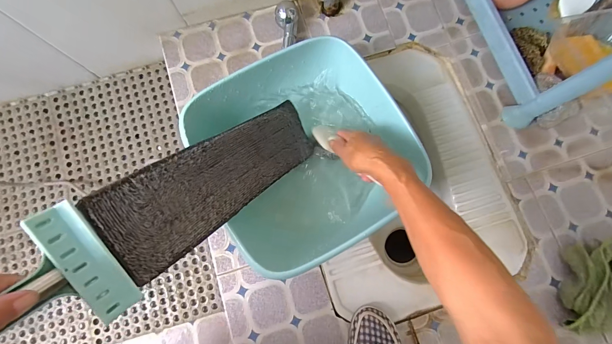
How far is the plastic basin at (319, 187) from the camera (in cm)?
47.7
